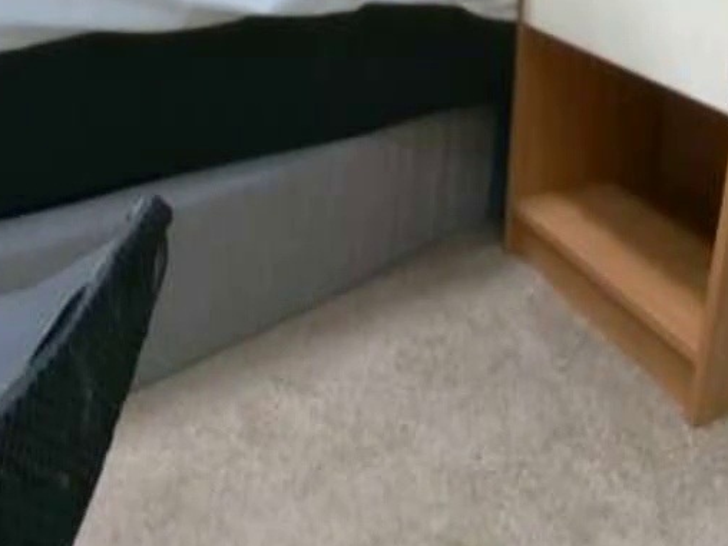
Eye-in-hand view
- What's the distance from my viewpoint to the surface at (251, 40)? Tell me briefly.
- The estimated depth of the surface at (251, 40) from the camera is 790 millimeters.
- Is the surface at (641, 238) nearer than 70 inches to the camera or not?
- yes
